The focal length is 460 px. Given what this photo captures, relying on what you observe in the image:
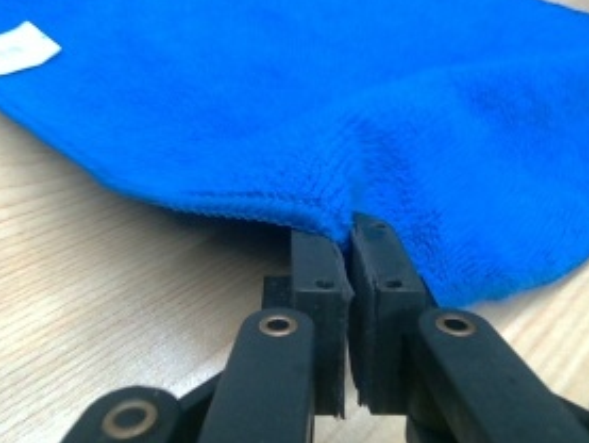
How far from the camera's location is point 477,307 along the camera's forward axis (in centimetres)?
16.1

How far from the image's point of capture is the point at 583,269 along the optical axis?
0.178 m

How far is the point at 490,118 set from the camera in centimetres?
19.8

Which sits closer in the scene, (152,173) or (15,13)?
(152,173)

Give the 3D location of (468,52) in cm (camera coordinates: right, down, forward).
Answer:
(9.2, -8.9, 24.5)

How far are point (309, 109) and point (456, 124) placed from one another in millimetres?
61

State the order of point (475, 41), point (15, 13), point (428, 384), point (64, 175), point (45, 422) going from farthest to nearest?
point (475, 41) > point (15, 13) > point (64, 175) > point (45, 422) > point (428, 384)

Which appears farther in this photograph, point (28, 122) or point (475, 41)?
point (475, 41)

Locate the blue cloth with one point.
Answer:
(392,107)

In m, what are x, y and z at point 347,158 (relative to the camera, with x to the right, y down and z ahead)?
(0.017, -0.020, 0.150)

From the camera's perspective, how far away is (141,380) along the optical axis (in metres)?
0.130

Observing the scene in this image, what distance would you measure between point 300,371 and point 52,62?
18.9 cm

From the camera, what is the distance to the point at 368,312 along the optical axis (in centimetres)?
8.1

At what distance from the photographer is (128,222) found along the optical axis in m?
0.158

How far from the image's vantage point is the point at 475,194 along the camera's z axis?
6.99 inches

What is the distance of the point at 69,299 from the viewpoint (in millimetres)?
139

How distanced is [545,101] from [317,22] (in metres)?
0.118

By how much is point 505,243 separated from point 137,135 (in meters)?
0.144
